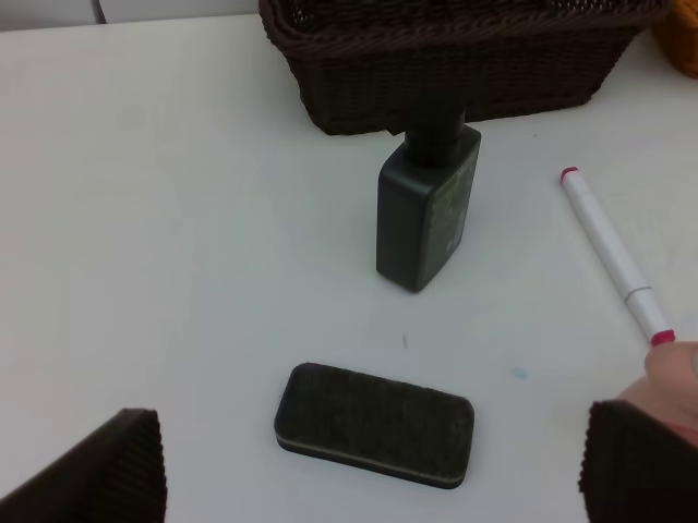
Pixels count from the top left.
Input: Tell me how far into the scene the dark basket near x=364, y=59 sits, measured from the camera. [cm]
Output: 46.9 centimetres
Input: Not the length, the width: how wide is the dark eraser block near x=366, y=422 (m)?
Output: 0.053 metres
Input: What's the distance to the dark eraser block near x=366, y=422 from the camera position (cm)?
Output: 37.8 centimetres
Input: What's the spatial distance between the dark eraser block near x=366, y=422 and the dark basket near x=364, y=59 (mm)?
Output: 251 millimetres
